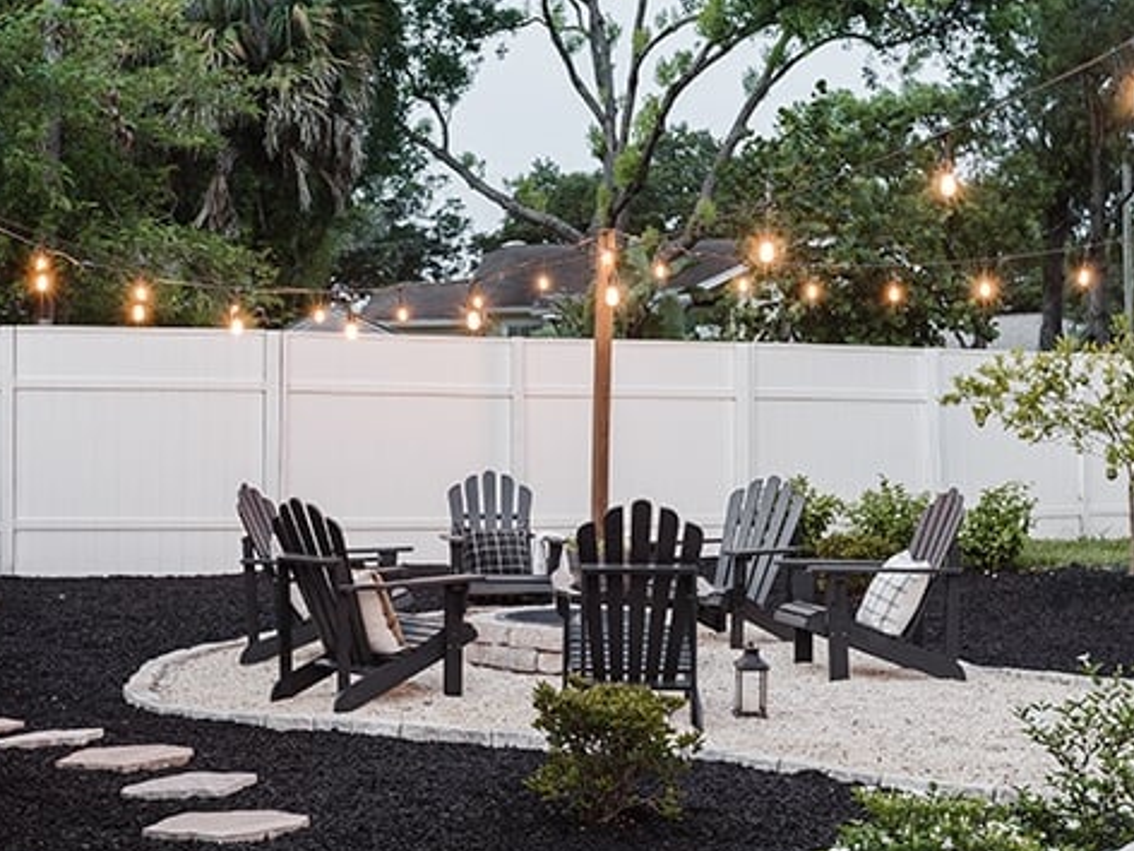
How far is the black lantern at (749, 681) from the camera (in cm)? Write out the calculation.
Edge pixels: (752, 643), (751, 718)
True span ≈ 29.3 cm
Apparent span = √((752 − 751)² + (718 − 643)²) = 75 px
Focal length ≈ 1680 px
Distance = focal length × true span / apparent span = 1680 × 29.3 / 75 = 656.3 cm
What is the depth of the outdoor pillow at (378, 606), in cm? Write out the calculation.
Edge pixels: (368, 568), (389, 655)
True span ≈ 36.7 cm
Apparent span = √((389 − 368)² + (655 − 568)²) = 89 px
Distance = focal length × true span / apparent span = 1680 × 36.7 / 89 = 692.8 cm
